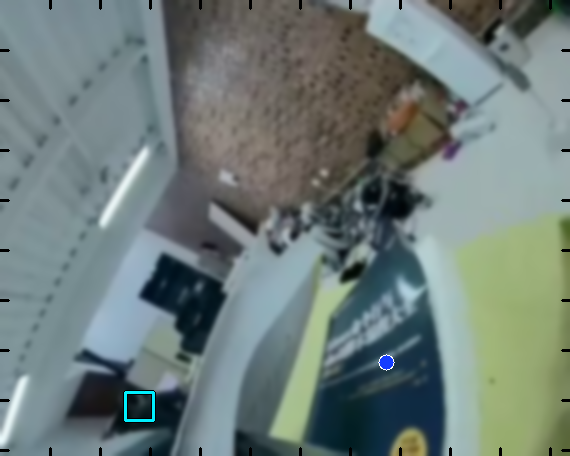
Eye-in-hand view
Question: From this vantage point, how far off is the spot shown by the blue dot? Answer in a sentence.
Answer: From the look of it, the spot shown by the blue dot is 0.7 feet from the camera.

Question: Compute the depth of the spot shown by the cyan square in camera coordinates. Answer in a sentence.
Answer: From the viewpoint of this photo, the spot shown by the cyan square is 5.0 feet away.

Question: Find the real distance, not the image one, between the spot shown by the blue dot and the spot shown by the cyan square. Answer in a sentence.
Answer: As the crow flies, the spot shown by the blue dot to the spot shown by the cyan square is 7.1 feet.

